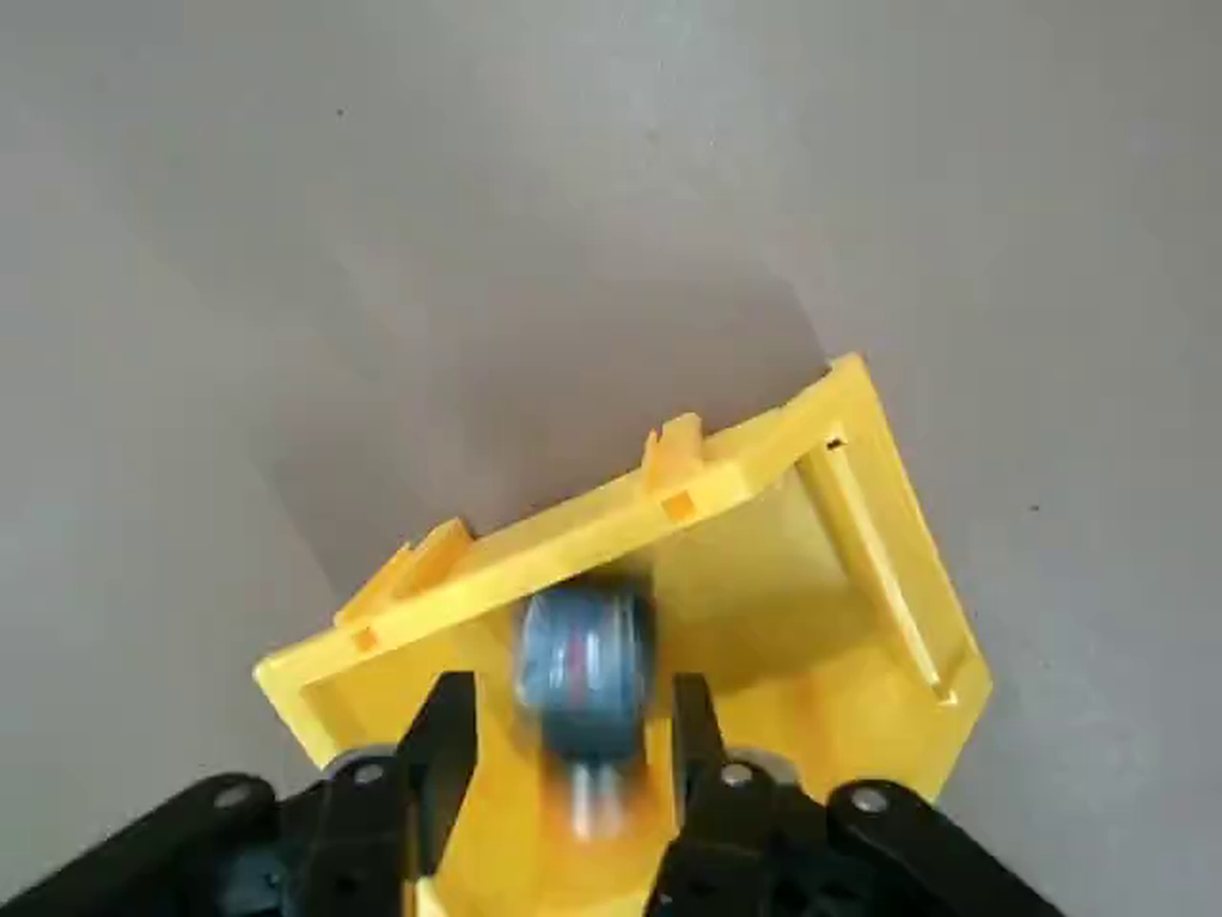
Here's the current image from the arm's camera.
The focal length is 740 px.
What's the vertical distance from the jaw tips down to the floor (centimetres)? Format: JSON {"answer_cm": 10.4}
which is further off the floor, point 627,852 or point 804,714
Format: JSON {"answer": "point 627,852"}
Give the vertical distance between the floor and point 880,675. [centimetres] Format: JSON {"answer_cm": 2.4}
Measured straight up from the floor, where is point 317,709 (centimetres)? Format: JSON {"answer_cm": 7.3}
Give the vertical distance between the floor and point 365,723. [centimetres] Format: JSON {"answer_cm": 6.0}
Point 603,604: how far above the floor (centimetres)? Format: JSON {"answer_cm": 3.8}
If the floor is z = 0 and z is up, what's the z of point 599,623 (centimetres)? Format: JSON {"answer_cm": 4.4}
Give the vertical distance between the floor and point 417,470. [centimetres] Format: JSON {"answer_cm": 0.0}
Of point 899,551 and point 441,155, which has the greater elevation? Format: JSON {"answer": "point 899,551"}
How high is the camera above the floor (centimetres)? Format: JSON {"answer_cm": 24.2}
